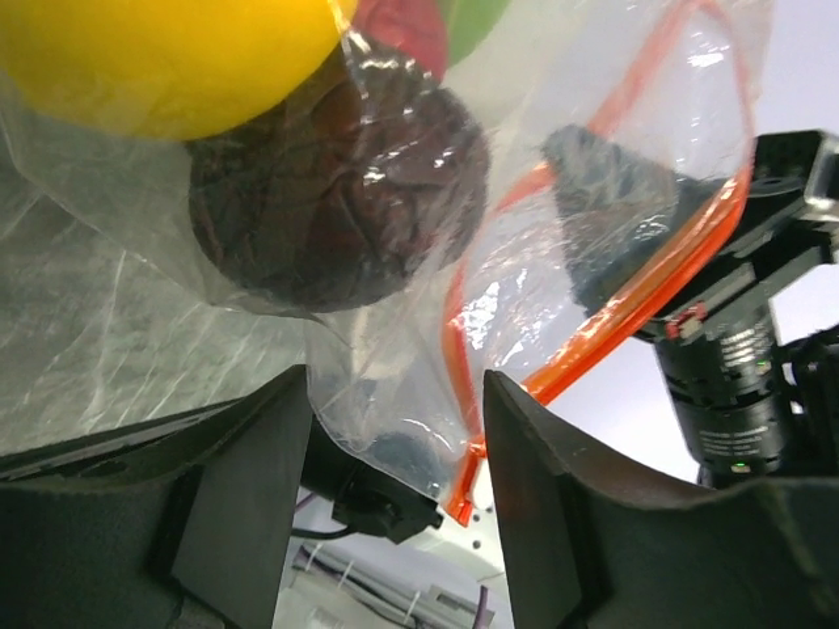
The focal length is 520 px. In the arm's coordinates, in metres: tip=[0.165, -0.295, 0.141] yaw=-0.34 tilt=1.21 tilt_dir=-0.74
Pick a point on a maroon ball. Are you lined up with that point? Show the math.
Maroon ball: at (321, 202)
Spot straight below the gripper: (38, 226)
Offset right in the picture ≈ 0.017 m
Offset up in the picture ≈ 0.057 m
Picture right, in the arm's axes = (cos(yaw), sin(yaw)) = (cos(-0.34), sin(-0.34)) = (0.943, -0.333)
Picture up, in the arm's axes = (-sin(yaw), cos(yaw)) = (0.333, 0.943)
Move = offset right × picture right + offset up × picture up = 0.017 × (0.943, -0.333) + 0.057 × (0.333, 0.943) = (0.035, 0.048) m
New position = tip + move = (0.165, -0.295) + (0.035, 0.048) = (0.200, -0.247) m
Length of the move = √(0.035² + 0.048²) = 0.059 m
Lined up (within 0.02 m)? 0.059 ≥ 0.02, so no
